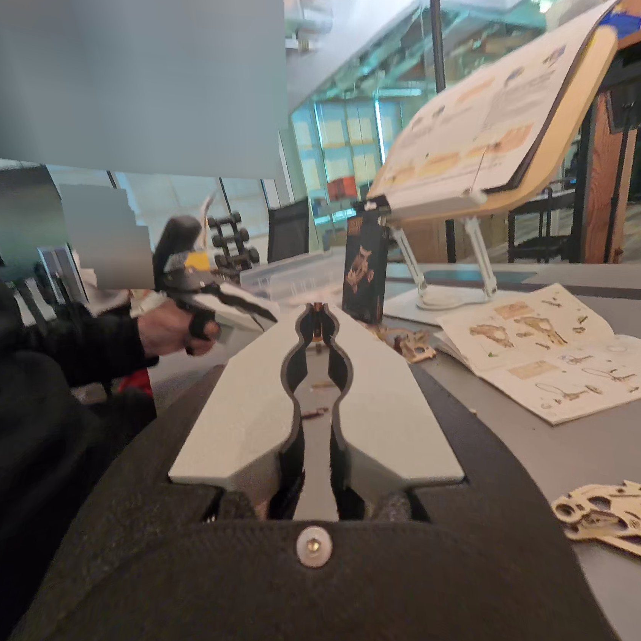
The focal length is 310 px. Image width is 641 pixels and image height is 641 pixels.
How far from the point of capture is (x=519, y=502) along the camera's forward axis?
5.8 cm

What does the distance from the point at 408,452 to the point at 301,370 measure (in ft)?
0.157

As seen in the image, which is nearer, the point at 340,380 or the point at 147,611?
the point at 147,611

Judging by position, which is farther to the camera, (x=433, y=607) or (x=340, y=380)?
(x=340, y=380)

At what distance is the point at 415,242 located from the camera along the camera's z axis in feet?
12.276

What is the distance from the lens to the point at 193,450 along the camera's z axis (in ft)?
0.219

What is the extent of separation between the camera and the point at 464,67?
13.251 ft

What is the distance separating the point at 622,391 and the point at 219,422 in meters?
0.327

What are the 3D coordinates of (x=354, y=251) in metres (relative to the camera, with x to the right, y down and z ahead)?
(0.060, -0.119, 0.546)

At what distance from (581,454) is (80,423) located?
0.416 metres

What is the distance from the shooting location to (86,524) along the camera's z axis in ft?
0.174

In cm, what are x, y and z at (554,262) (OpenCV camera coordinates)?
(192.3, -46.9, 256.9)

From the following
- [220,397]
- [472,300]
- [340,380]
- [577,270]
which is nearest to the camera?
[220,397]

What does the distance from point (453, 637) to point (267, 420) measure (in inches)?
1.99

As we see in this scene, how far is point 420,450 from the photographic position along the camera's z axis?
6.8cm

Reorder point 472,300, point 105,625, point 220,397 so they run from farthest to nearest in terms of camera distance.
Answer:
point 472,300
point 220,397
point 105,625

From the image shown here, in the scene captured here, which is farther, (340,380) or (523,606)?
(340,380)

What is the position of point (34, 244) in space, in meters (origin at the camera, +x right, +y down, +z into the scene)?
(-2.726, -0.710, 2.932)

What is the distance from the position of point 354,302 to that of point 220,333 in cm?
24.6

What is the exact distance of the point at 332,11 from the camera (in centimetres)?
348.8

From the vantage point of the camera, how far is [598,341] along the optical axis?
0.325 meters

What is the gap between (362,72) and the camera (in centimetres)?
471.9
